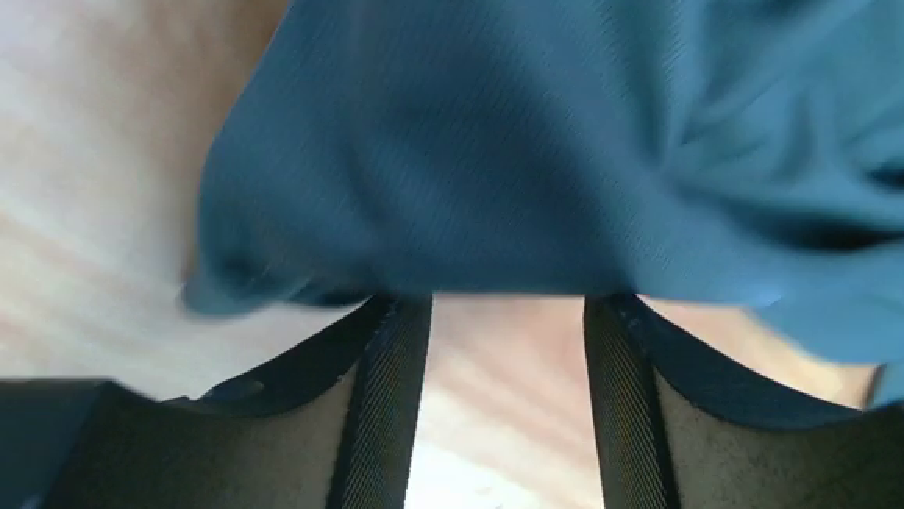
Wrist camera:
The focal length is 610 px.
Question: Should the end effector go left or right so it's aligned with the cloth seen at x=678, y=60?
Answer: The answer is right.

Question: Tell me the distance from the viewpoint to the cloth.
Answer: 11 centimeters.

